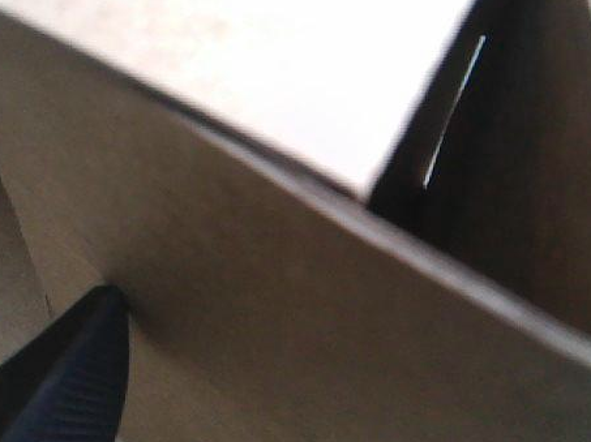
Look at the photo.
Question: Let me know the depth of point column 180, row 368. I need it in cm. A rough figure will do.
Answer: The camera is 12 cm from point column 180, row 368.

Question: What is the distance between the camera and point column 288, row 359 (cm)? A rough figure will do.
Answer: The camera is 9 cm from point column 288, row 359.

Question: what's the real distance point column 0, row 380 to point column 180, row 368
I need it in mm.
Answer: I get 43 mm.

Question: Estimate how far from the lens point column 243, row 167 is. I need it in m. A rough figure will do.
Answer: Estimated at 0.07 m.

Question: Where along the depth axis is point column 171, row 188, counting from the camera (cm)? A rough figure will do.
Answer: Maybe 8 cm.

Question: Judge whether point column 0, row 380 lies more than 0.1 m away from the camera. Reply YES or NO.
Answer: NO

